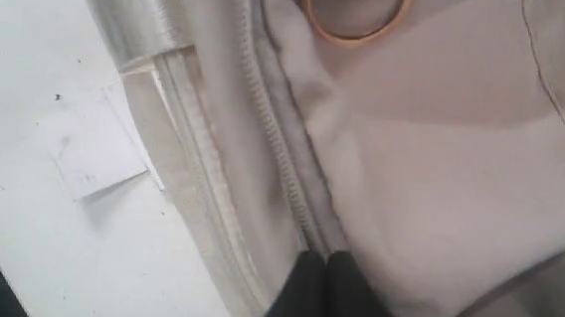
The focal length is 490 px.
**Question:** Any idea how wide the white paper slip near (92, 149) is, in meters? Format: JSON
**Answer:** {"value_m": 0.043}

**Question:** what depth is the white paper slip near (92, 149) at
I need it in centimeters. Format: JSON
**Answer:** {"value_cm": 28.5}

